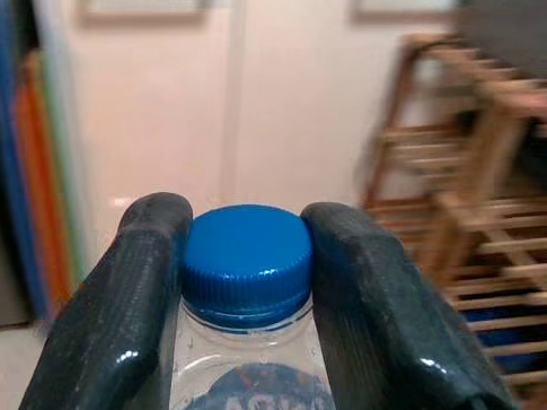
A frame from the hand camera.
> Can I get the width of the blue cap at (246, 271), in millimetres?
Approximately 23 millimetres.
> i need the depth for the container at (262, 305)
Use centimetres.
Approximately 8.2 centimetres.
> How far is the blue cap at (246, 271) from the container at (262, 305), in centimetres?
Approximately 0.7 centimetres.
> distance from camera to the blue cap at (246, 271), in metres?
Approximately 0.082 metres.
